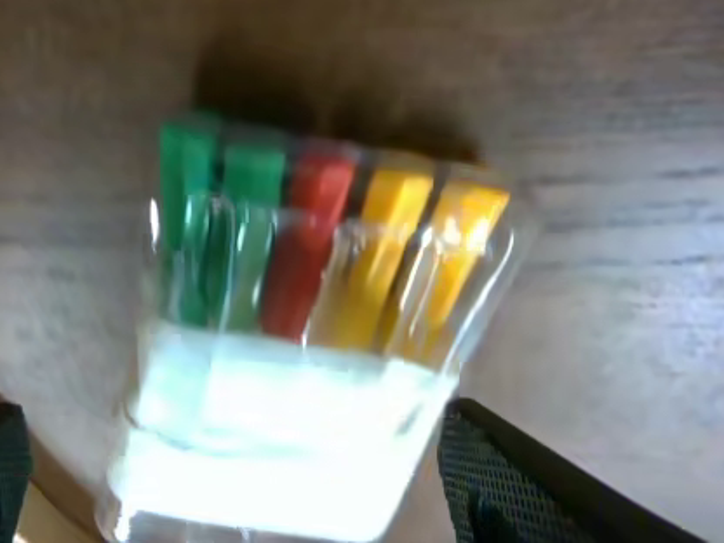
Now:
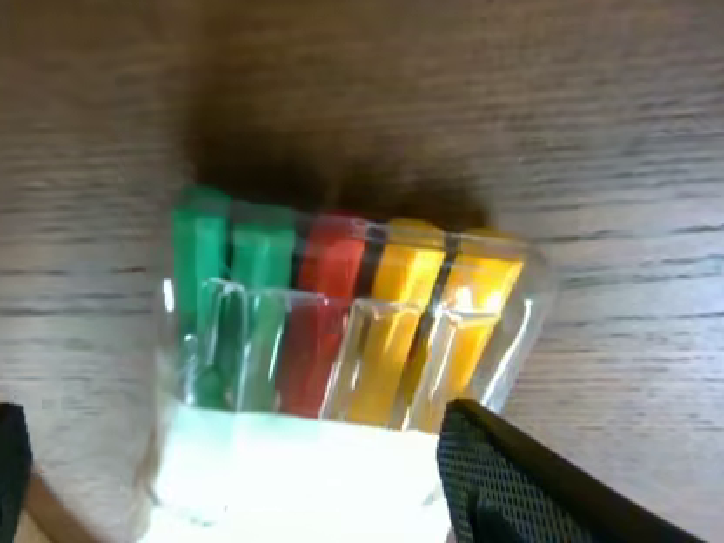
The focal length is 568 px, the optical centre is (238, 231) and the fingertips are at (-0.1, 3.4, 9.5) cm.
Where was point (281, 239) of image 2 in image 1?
[272, 160]
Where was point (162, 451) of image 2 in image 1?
[144, 374]
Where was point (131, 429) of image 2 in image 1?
[110, 363]
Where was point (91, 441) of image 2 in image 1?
[70, 375]
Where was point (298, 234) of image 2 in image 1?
[288, 157]
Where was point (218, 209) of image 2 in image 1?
[209, 128]
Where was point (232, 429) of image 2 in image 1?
[215, 351]
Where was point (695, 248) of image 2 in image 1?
[672, 192]
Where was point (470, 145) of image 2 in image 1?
[464, 78]
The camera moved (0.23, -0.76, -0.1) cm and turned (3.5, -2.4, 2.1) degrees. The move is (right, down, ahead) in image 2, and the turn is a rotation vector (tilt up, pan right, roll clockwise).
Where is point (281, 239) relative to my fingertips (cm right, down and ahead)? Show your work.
Match in image 1: (272, 160)
Lens distortion: small
Without the rotation = (272, 160) rotated by (-3.5, 2.4, -2.1) degrees = (294, 193)
Disparity in y = 193 − 239 = -46 px
Pixels from centre = 193 − 231 = -38 px
Depth = (focal length × move down − pixels from centre × move ahead) ÷ disparity = (568 × (-0.76) − (-38) × (-0.1)) ÷ (-46) = (-431.68 − 3.8) ÷ (-46) = -435.48 ÷ (-46) = 9.5 cm
Right of the camera = (x − centre x) × depth ÷ focal length = (281 − 238) × 9.5 ÷ 568 = 0.7 cm
Down from the camera = (y − centre y) × depth ÷ focal length = (239 − 231) × 9.5 ÷ 568 = 0.1 cm
Offset = (right, down, depth) − fingertips = (0.7, 0.1, 9.5) − (-0.1, 3.4, 9.5) = (0.8, -3.3, 0.0) cm
Between the fingers? no
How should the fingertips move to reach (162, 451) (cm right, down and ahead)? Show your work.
Match in image 1: (144, 374)
Lens distortion: small
Without the rotation = (144, 374) rotated by (-3.5, 2.4, -2.1) degrees = (173, 414)
Disparity in y = 414 − 451 = -37 px
Pixels from centre = 414 − 231 = 183 px
Depth = (focal length × move down − pixels from centre × move ahead) ÷ disparity = (568 × (-0.76) − 183 × (-0.1)) ÷ (-37) = (-431.68 − (-18.3)) ÷ (-37) = -413.38 ÷ (-37) = 11.2 cm
Right of the camera = (x − centre x) × depth ÷ focal length = (162 − 238) × 11.2 ÷ 568 = -1.5 cm
Down from the camera = (y − centre y) × depth ÷ focal length = (451 − 231) × 11.2 ÷ 568 = 4.3 cm
Offset = (right, down, depth) − fingertips = (-1.5, 4.3, 11.2) − (-0.1, 3.4, 9.5) = (-1.4, 0.9, 1.7) cm
Between the fingers? maybe
